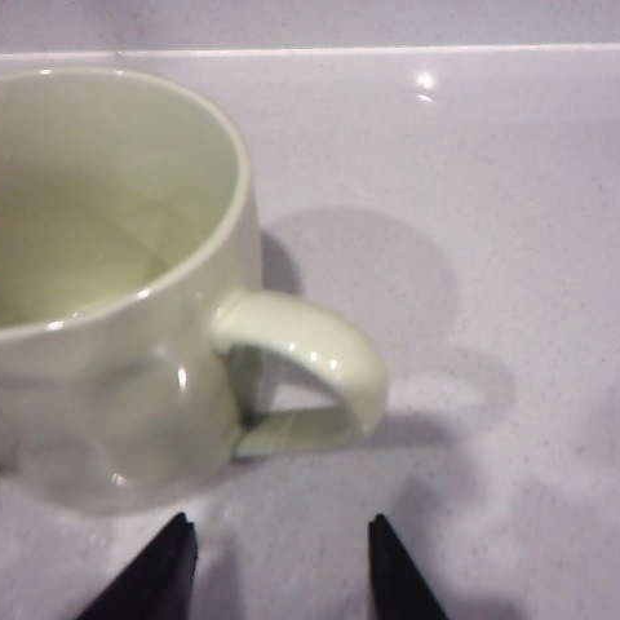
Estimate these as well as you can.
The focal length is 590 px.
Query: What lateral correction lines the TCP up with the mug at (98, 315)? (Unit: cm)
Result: 3.4 left
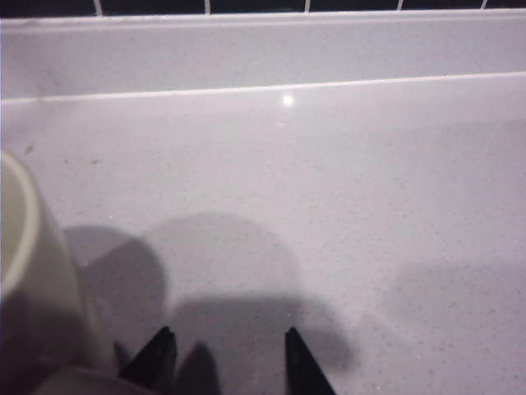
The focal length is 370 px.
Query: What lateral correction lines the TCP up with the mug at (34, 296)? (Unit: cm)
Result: 3.8 left
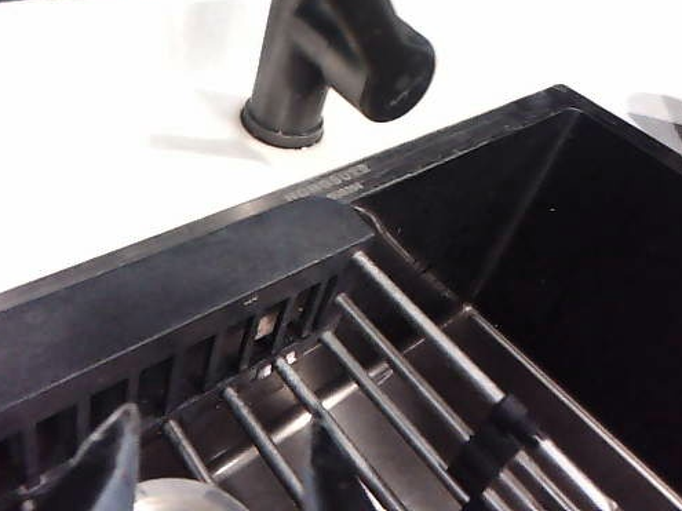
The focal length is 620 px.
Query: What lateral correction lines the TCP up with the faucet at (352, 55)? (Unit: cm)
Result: 3.6 right
